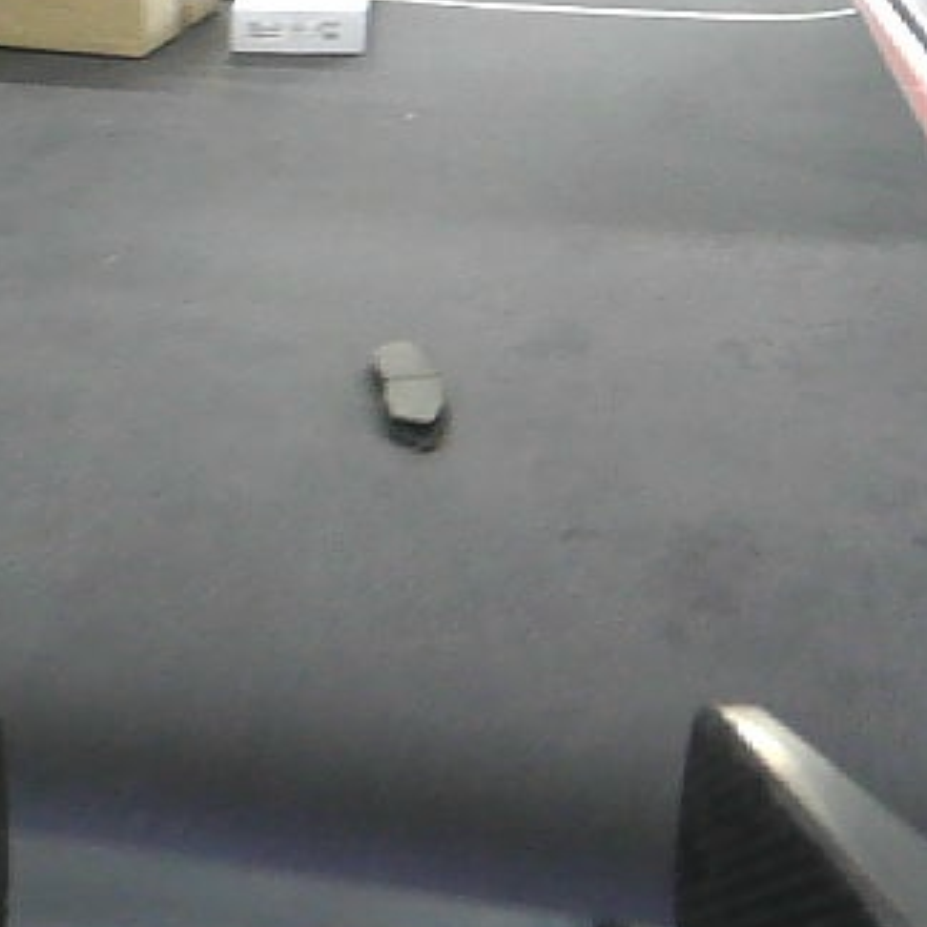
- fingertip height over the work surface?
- About 28.1 cm.
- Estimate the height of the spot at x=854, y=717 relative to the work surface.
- About 0.0 cm.
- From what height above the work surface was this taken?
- About 36.7 cm.
